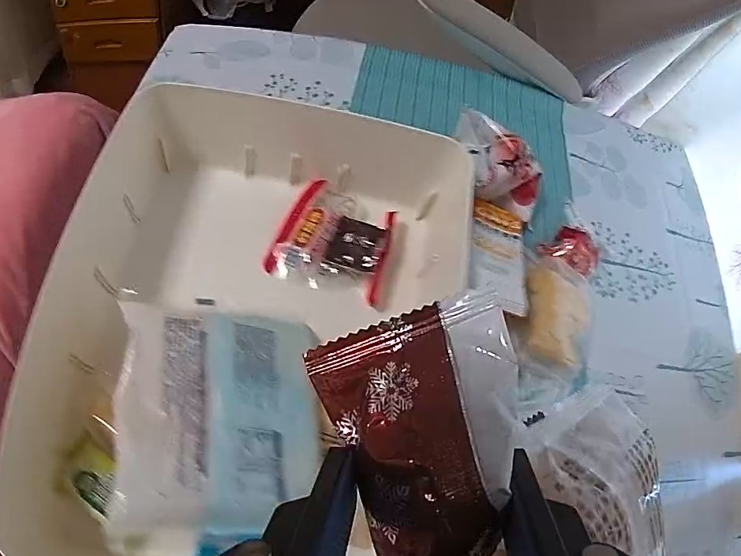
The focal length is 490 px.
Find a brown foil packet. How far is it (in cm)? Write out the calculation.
Position in the image: (384, 381)
Edges: (359, 490), (472, 450)
Span in the image = √((472 - 359)² + (490 - 450)²) = 120 px
Real span ≈ 2.8 cm
Depth = focal length · real span / span in the image = 490 · 2.8 / 120 = 11.4 cm
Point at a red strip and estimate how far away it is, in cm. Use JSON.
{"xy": [314, 189], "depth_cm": 36.4}
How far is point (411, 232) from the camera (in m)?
0.392
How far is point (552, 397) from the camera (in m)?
0.387
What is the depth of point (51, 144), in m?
0.449
